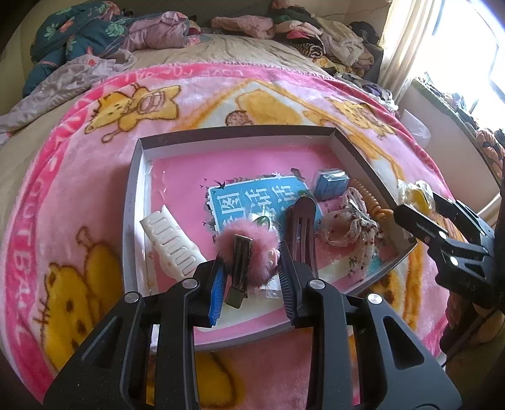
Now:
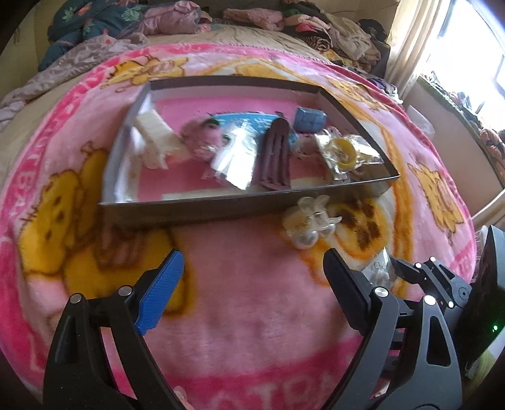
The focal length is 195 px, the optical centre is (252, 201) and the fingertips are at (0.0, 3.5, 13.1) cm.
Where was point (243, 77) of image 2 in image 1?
[251, 125]
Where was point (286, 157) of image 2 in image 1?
[313, 245]
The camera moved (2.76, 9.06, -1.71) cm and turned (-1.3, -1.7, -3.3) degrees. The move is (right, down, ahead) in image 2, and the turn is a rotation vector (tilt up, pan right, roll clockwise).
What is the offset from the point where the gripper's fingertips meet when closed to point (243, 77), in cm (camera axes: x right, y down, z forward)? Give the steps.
In image 1: (251, 125)
Lens distortion: too large to triangulate
Estimated depth ≈ 26.3 cm
Right of the camera ≈ -1.4 cm
Down from the camera ≈ -19.6 cm
Offset = (right, down, depth) − fingertips = (-1.4, -19.6, 26.3) − (0.0, 3.5, 13.1) = (-1.4, -23.1, 13.2) cm
Is that point where the fingertips would close? no
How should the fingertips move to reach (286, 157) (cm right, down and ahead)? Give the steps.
In image 1: (313, 245)
Lens distortion: small
With the camera's turn undone = (313, 245) rotated by (1.3, 1.7, 3.3) degrees = (317, 244)
Shift in y = 244 − 157 = 87 px
Pixels from centre = 244 − 201 = 43 px
Depth = (focal length × move down − pixels from centre × move ahead) ÷ shift = (195 × 9.06 − 43 × (-1.71)) ÷ 87 = (1766.7 − (-73.53)) ÷ 87 = 1840.23 ÷ 87 = 21.2 cm
Right of the camera ≈ 3.8 cm
Down from the camera ≈ -4.9 cm
Offset = (right, down, depth) − fingertips = (3.8, -4.9, 21.2) − (0.0, 3.5, 13.1) = (3.8, -8.4, 8.1) cm
Is that point where the fingertips would close? no
